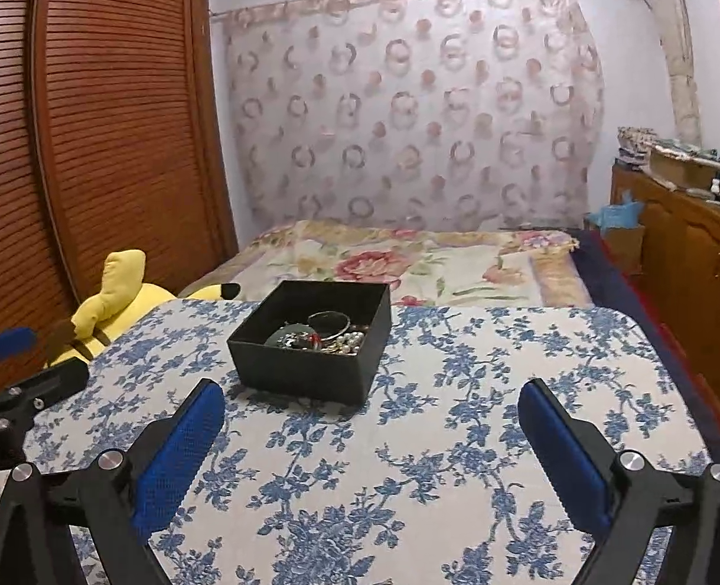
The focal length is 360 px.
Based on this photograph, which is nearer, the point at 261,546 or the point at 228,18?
the point at 261,546

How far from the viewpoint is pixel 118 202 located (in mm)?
894

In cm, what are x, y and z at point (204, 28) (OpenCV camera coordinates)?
(-101.7, -167.1, 171.5)

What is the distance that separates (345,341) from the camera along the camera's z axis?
35.9cm

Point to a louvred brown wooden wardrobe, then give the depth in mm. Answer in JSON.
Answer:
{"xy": [78, 120], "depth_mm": 685}

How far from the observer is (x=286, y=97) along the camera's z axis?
1.990 m

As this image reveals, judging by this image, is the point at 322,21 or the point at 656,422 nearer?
the point at 656,422

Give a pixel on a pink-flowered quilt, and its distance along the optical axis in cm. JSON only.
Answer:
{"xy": [421, 262], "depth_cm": 125.3}

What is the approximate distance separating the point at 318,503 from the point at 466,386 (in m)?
0.167

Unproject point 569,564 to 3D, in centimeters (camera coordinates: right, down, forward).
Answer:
(12.6, 16.9, 14.8)

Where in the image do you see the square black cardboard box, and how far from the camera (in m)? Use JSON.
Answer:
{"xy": [309, 357], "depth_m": 0.295}

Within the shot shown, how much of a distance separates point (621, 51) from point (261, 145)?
93.22 inches

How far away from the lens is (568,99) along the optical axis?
5.284ft

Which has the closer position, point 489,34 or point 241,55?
point 489,34

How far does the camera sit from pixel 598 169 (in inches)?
69.84

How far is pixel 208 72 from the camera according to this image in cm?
184.3

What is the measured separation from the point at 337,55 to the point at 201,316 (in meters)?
1.962

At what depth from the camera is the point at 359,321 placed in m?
0.401

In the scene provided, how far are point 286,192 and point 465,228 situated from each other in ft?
3.821

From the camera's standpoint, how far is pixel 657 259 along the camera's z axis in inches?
51.04
